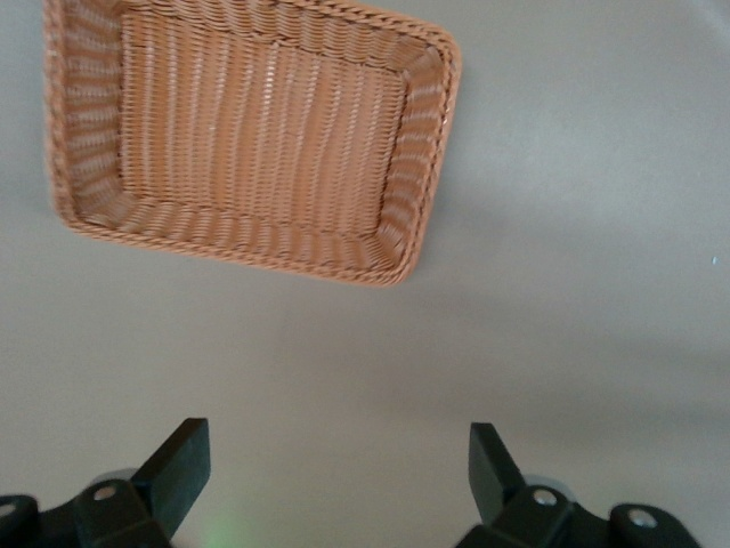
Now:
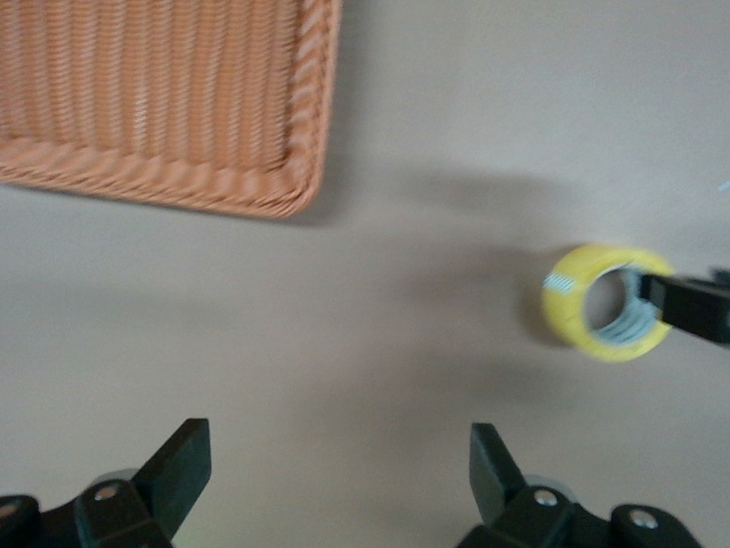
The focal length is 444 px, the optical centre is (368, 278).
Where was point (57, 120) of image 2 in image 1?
[179, 184]
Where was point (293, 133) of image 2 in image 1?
[388, 208]
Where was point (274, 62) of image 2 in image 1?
[374, 143]
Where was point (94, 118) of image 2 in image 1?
[211, 183]
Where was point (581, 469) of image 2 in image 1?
[573, 460]
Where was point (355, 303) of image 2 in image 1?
[418, 338]
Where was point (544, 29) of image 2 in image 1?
[599, 125]
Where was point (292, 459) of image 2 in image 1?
[355, 454]
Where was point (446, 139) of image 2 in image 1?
[507, 212]
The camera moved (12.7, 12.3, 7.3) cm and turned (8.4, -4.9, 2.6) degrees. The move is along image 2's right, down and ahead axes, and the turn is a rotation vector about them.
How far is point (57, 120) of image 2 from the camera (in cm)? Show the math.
Same point in image 1: (179, 184)
Lens distortion: small
With the camera's turn undone = (179, 184) rotated by (-8.4, 4.9, -2.6) degrees = (223, 260)
Shift in x = 223 − 57 = 166 px
Pixels from centre = 223 − 368 = -145 px
Depth = (focal length × move right − pixels from centre × move ahead) ÷ shift = (444 × 12.7 − (-145) × 7.3) ÷ 166 = (5638.8 − (-1058.5)) ÷ 166 = 6697.3 ÷ 166 = 40.3 cm
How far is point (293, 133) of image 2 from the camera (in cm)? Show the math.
Same point in image 1: (388, 208)
Lens distortion: small
With the camera's turn undone = (388, 208) rotated by (-8.4, 4.9, -2.6) degrees = (424, 272)
Shift in y = 272 − 133 = 139 px
Pixels from centre = 272 − 278 = -6 px
Depth = (focal length × move down − pixels from centre × move ahead) ÷ shift = (444 × 12.3 − (-6) × 7.3) ÷ 139 = (5461.2 − (-43.8)) ÷ 139 = 5505 ÷ 139 = 39.6 cm
